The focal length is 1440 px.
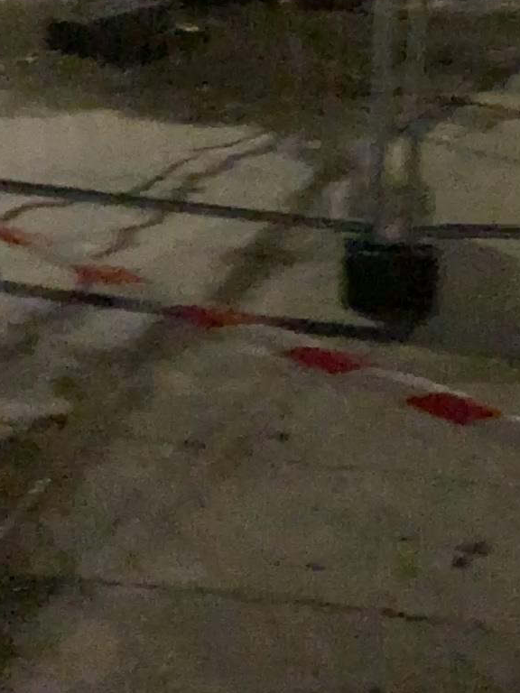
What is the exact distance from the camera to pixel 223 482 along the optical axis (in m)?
2.75

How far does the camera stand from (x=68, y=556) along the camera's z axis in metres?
2.52

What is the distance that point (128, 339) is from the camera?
332 cm

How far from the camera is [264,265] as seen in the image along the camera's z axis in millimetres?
3714

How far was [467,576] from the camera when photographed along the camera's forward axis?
97.4 inches

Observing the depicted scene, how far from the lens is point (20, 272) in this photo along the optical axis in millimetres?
3660

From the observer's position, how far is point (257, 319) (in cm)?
342
